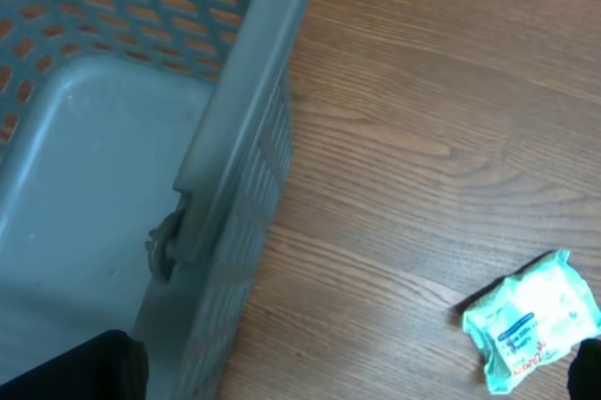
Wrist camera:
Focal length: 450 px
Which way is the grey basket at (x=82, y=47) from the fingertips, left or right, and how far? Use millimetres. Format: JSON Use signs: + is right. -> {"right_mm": -236}
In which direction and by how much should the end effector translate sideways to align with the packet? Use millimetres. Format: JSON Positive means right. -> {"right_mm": 149}
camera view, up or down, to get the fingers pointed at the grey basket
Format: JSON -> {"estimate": "up"}
